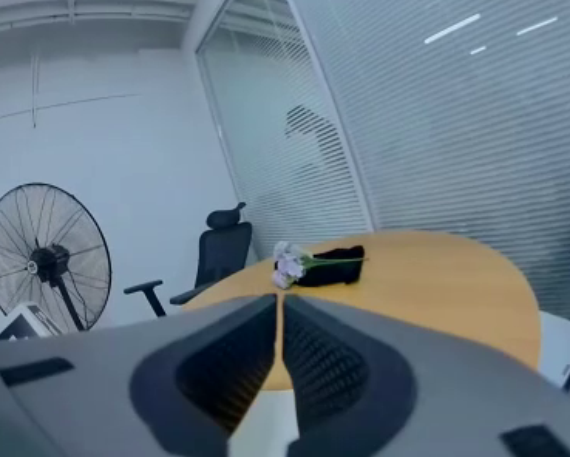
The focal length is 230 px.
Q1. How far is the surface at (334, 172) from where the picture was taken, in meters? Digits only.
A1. 1.043

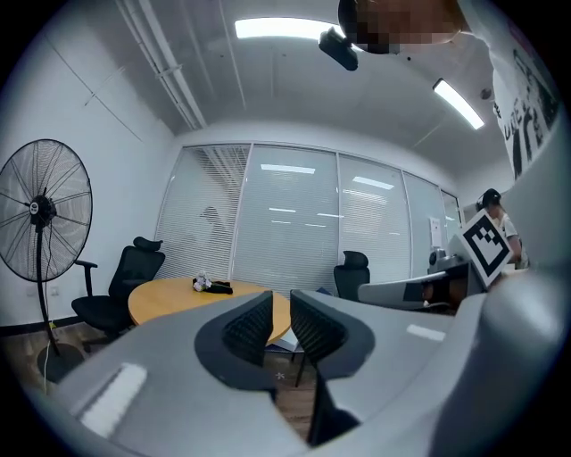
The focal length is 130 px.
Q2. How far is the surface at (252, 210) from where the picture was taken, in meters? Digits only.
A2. 1.416

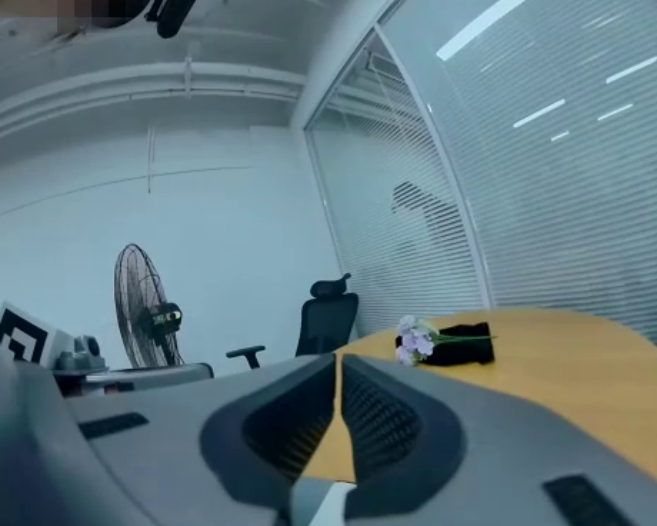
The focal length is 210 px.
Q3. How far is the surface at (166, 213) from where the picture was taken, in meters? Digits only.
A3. 1.431

